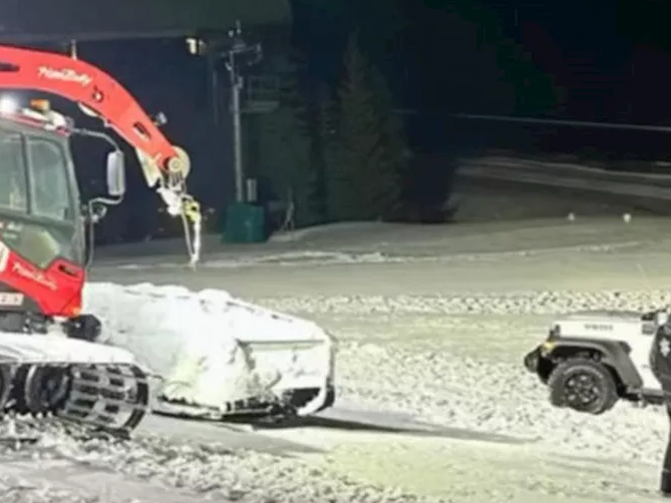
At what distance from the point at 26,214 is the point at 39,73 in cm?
121

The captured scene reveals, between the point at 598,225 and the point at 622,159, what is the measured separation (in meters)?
14.7

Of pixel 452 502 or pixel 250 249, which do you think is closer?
pixel 452 502

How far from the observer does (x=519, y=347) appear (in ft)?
79.5

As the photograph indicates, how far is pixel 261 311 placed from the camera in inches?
679

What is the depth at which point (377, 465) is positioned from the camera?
576 inches

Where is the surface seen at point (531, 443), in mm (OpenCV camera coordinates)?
(1695, 1667, 16763)

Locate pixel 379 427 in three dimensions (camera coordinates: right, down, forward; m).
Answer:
(0.40, 1.58, 17.41)

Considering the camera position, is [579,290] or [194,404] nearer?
[194,404]

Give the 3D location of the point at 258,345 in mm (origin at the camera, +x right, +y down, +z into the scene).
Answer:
(-642, 782, 16245)

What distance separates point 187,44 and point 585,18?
27855 mm

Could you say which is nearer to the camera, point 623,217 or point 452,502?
point 452,502

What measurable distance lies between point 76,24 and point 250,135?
5641 millimetres

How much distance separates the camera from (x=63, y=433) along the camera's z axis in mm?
14752

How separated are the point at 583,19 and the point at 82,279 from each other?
5415 centimetres

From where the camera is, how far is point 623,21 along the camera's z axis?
223ft

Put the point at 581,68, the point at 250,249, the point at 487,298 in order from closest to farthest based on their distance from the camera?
the point at 487,298
the point at 250,249
the point at 581,68

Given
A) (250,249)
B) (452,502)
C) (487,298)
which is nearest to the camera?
(452,502)

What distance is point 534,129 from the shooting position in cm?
5950

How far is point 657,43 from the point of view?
66540 millimetres

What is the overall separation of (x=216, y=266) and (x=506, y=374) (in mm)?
15192

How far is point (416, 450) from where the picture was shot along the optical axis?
15699 mm

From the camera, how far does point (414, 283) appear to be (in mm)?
32076
